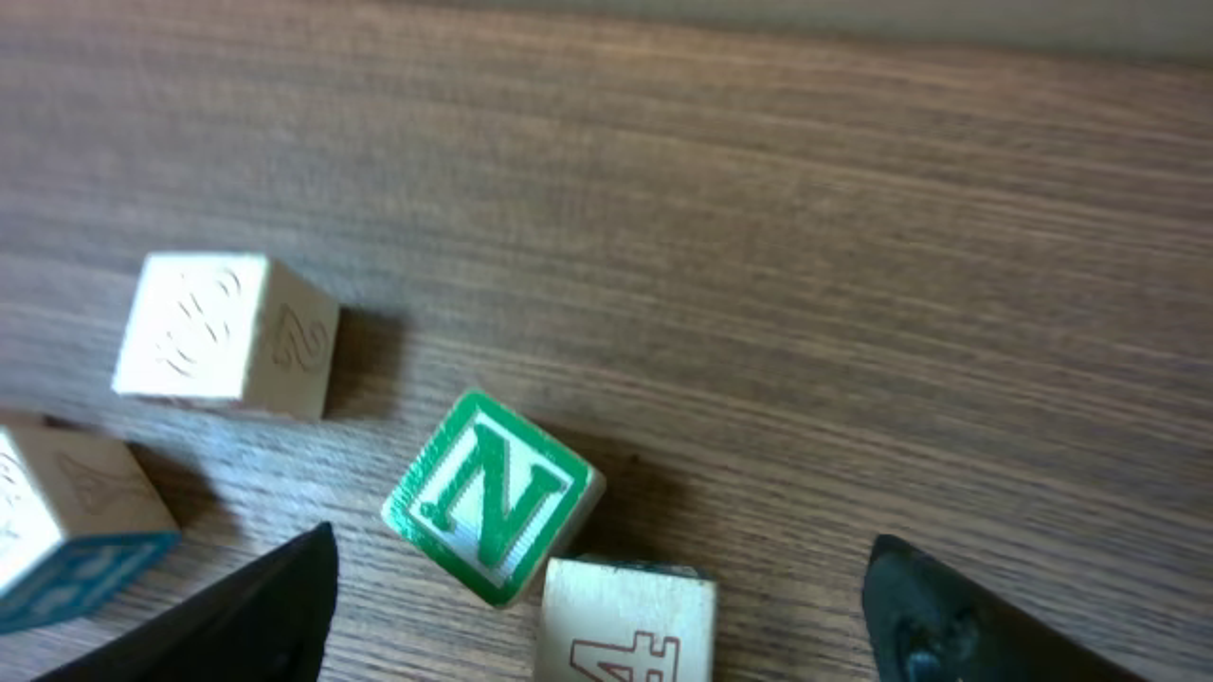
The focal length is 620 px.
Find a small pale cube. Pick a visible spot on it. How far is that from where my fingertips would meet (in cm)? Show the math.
Where the fingertips would meet: pixel (599, 564), depth ~ 9.5 cm
Small pale cube: pixel (90, 531), depth ~ 12.2 cm
Ahead = object depth - fingertip depth = 12.2 - 9.5 = 2.7 cm
Right of the fingertips ~ -10.2 cm
Down from the fingertips ~ 0.4 cm
Straight-line distance = sqrt(ahead**2 + right**2 + down**2) = sqrt(2.7**2 + (-10.2)**2 + 0.4**2) = 10.6 cm
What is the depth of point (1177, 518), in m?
0.13
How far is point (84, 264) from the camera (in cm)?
16.7
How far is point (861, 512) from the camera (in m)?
0.13
